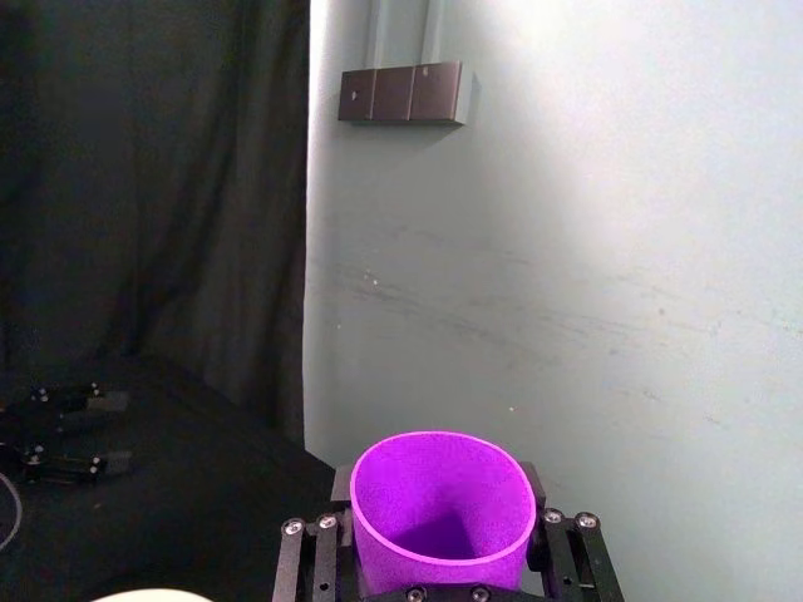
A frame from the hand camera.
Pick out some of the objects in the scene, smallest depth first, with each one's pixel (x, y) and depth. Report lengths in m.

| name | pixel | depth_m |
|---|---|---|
| brown wall switch | [441, 90] | 0.781 |
| black curtain | [153, 152] | 0.836 |
| brown wall switch | [393, 85] | 0.840 |
| brown wall switch | [356, 99] | 0.894 |

